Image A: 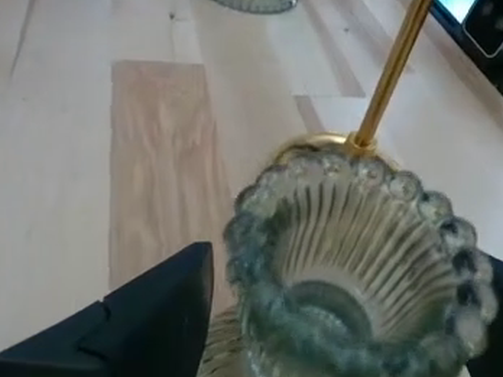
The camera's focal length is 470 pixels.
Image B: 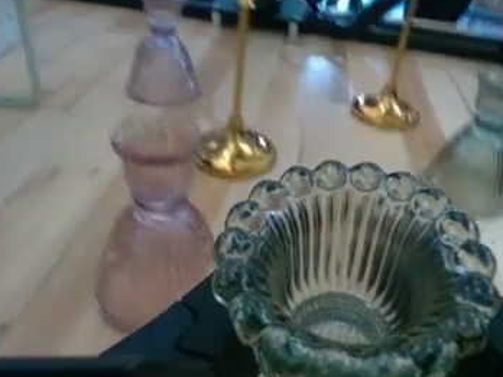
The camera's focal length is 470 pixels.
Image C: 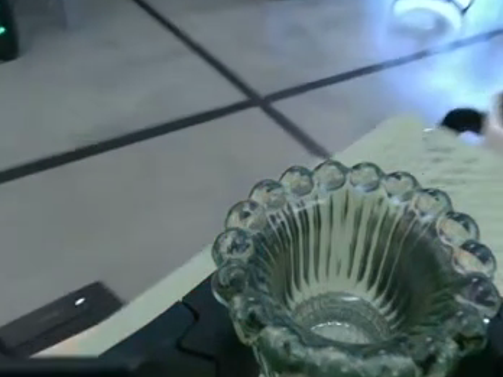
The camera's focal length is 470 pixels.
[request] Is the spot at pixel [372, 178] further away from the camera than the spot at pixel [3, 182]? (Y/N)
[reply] N.
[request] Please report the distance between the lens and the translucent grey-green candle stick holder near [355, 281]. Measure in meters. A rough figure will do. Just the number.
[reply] 0.10
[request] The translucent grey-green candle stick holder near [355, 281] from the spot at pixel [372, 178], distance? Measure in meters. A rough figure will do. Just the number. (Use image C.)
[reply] 0.02
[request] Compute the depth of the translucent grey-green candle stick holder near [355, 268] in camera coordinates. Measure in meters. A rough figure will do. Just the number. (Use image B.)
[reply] 0.09
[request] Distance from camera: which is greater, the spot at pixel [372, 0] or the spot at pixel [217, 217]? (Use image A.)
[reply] spot at pixel [372, 0]
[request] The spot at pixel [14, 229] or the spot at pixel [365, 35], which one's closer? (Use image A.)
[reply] spot at pixel [14, 229]
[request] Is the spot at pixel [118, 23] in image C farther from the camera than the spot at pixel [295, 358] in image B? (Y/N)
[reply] Y.
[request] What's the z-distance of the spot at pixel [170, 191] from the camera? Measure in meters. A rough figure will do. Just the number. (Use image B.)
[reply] 0.22
